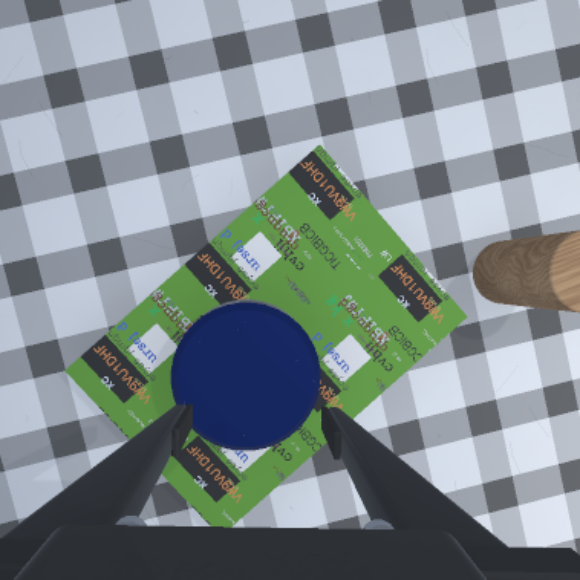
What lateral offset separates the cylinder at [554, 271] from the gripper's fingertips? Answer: 15.6 cm to the right.
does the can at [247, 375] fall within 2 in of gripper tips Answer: no
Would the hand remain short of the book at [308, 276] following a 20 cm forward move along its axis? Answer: no
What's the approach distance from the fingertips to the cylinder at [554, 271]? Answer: Roughly 6.4 cm ahead of the tips.
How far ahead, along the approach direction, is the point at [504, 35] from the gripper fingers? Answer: 13.0 cm or so.
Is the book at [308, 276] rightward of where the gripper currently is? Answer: yes
